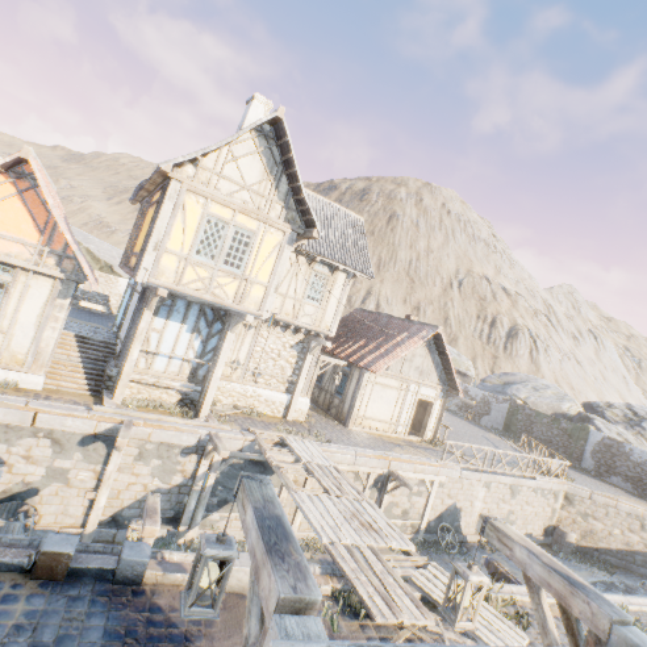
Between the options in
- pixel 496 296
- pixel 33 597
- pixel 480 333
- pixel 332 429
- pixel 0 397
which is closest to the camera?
pixel 33 597

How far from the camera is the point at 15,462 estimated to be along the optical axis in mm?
11256

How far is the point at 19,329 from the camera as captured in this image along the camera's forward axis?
12415 mm

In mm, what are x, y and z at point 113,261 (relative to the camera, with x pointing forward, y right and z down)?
(36025, -17698, -5474)

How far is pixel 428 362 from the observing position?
22.2 meters

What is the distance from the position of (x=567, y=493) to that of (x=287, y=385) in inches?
688

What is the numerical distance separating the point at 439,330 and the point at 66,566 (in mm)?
17901

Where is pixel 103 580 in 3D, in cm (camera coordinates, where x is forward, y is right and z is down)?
(637, -311, 361)

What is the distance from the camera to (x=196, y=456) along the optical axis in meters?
13.5

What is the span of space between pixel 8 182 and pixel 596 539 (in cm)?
3095

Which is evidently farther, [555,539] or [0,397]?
[555,539]

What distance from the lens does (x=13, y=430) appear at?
11119mm

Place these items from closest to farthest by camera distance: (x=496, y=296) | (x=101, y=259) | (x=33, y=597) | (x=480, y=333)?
1. (x=33, y=597)
2. (x=101, y=259)
3. (x=480, y=333)
4. (x=496, y=296)

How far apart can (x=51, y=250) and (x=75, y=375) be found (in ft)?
13.5

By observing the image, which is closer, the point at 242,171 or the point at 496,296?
the point at 242,171

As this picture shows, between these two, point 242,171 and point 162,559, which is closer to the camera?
point 162,559

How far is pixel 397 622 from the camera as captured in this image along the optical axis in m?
7.43

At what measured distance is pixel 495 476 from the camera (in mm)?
20540

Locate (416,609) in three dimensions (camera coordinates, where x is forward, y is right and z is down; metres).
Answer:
(7.54, 1.61, 4.87)

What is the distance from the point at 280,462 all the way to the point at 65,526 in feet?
19.5

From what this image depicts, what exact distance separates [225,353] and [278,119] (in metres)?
7.68

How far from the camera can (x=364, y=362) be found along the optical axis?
2082 centimetres

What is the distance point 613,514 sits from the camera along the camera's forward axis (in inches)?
929
